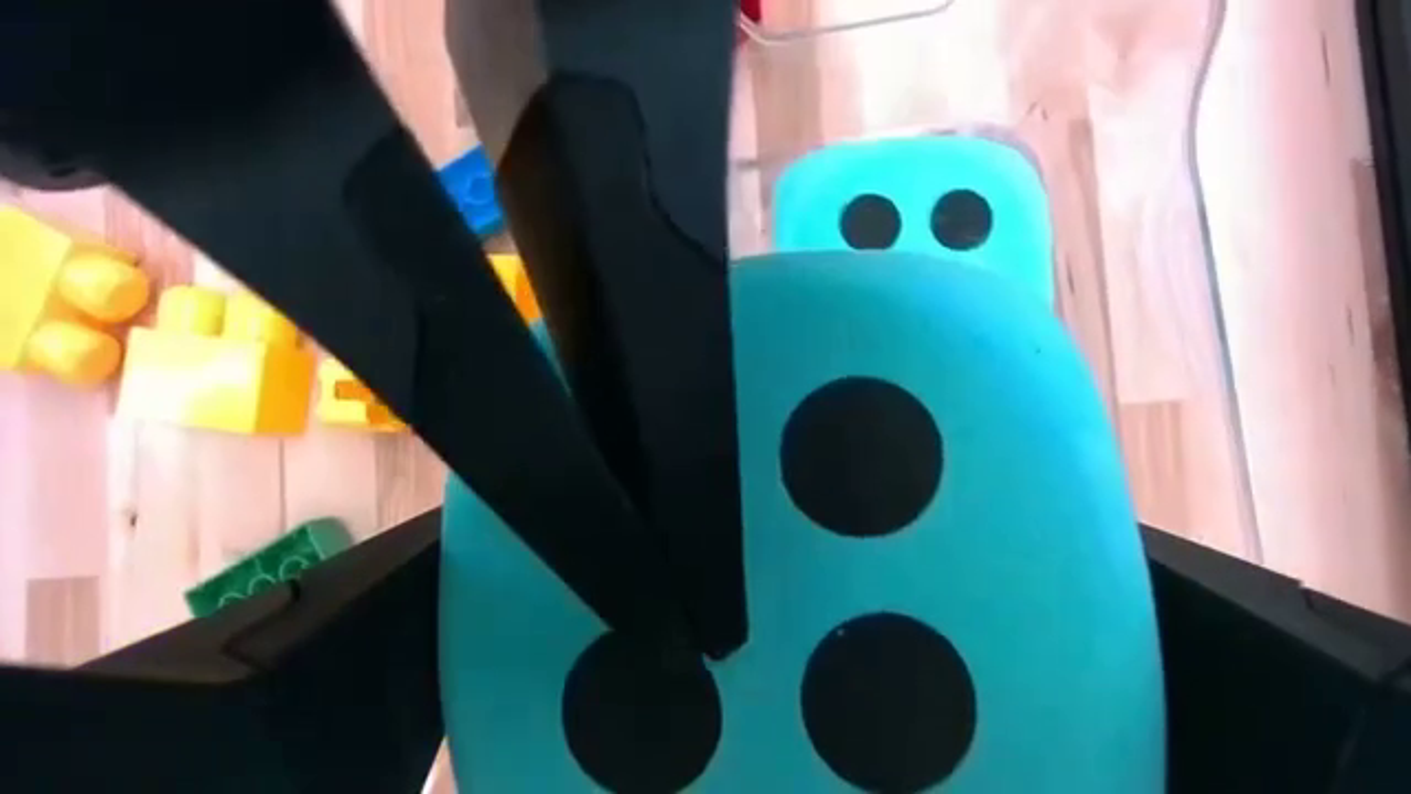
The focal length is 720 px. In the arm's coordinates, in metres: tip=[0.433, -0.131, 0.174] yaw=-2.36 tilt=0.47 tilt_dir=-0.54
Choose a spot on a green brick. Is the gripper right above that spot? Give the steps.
Green brick: pixel (316, 539)
Where the gripper would land: (776, 522)
Error right in the image ≈ -0.192 m
Error up in the image ≈ -0.021 m
Image right, in the arm's axes = (cos(yaw), sin(yaw)) = (cos(-2.36), sin(-2.36)) = (-0.710, -0.704)
Image up, in the arm's axes = (-sin(yaw), cos(yaw)) = (0.704, -0.710)
Move = error right × image right + error up × image up = -0.192 × (-0.710, -0.704) + (-0.021) × (0.704, -0.710) = (0.122, 0.150) m
Target = tip + move = (0.433, -0.131) + (0.122, 0.150) = (0.555, 0.019) m
Length of the move = √(0.122² + 0.150²) = 0.193 m
Lined up (within 0.02 m)? 0.193 ≥ 0.02, so no
